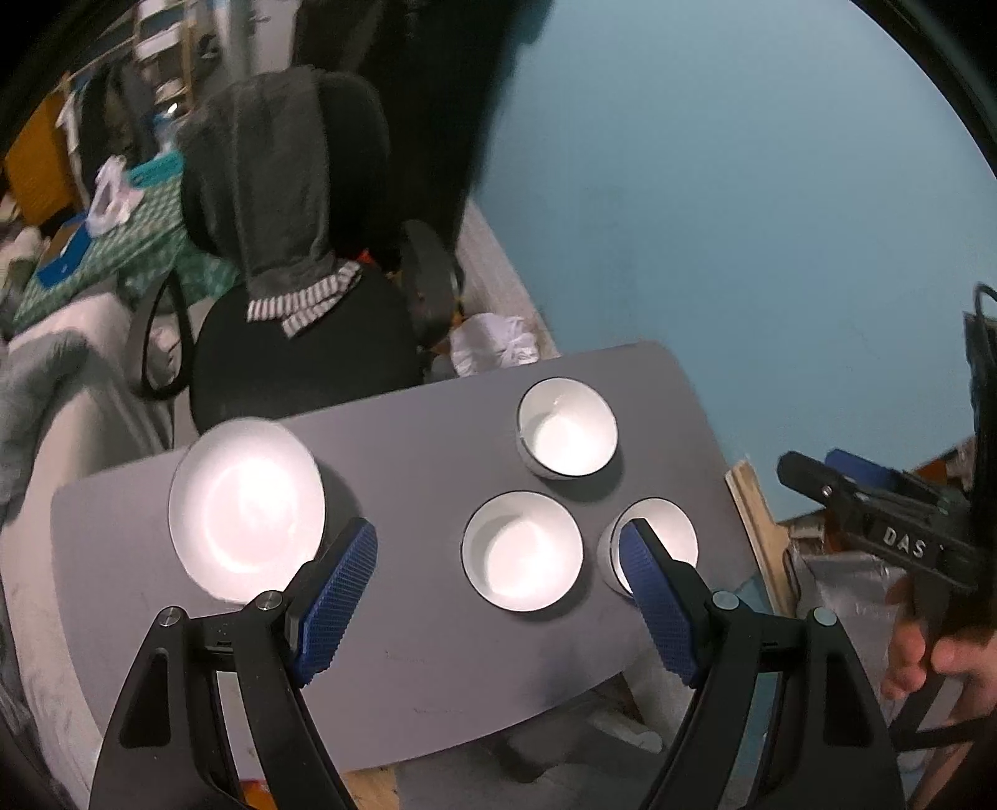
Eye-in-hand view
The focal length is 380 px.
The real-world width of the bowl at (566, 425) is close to 0.106 m.
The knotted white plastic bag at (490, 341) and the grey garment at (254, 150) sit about 0.661 m from each other.
